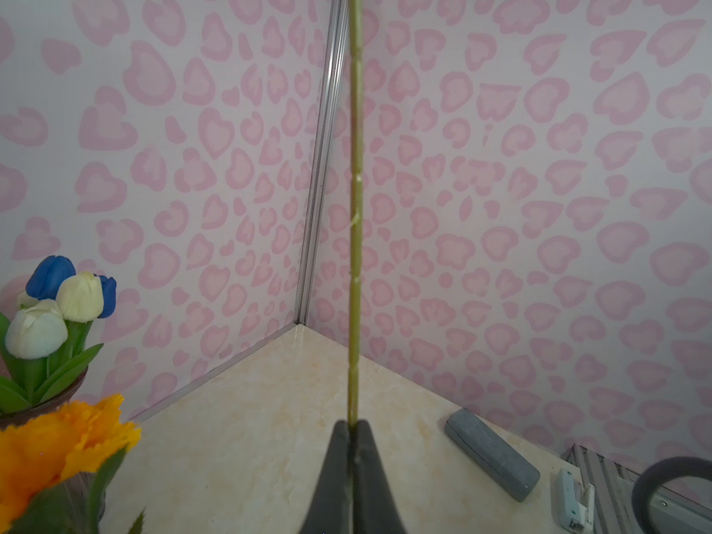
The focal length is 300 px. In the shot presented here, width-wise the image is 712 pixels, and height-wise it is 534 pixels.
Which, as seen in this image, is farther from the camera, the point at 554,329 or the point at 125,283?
the point at 554,329

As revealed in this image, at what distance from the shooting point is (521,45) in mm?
569

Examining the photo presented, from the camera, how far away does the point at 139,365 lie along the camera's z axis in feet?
1.67

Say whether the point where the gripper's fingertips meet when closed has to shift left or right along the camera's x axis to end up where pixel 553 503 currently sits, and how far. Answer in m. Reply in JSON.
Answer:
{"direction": "right", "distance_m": 0.342}

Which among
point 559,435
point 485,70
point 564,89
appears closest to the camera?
point 564,89

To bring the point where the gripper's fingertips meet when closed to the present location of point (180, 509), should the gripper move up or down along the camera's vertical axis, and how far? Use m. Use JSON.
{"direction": "down", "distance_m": 0.258}

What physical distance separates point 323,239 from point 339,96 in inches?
13.52

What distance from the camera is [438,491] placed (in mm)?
496

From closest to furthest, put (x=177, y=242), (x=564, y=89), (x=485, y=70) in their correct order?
(x=177, y=242)
(x=564, y=89)
(x=485, y=70)

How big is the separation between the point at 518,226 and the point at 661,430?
1.486ft

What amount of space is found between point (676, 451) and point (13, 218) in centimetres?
110.2

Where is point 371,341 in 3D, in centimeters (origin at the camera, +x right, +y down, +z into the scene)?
(4.3, 19.6, 84.8)

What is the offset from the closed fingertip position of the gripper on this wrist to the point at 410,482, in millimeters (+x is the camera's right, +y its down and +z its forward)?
(94, 286, 407)

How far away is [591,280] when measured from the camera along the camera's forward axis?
593mm

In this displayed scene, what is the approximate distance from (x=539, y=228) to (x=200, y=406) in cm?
73.8

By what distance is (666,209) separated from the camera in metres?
0.52

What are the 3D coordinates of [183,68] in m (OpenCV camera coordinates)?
(-0.262, -0.281, 0.446)

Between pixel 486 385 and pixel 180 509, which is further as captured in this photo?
pixel 486 385

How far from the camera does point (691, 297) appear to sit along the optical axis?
1.744 ft

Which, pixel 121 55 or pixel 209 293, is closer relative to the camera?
pixel 121 55

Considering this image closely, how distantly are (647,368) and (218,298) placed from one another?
2.804 ft

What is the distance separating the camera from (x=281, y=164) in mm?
678

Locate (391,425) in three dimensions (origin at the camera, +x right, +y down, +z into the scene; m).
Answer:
(0.071, 0.298, 0.604)

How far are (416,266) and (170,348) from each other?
0.56 meters

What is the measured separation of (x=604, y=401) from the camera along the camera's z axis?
623 millimetres

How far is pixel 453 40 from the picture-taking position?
2.012ft

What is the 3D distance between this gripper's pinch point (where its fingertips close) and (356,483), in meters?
0.03
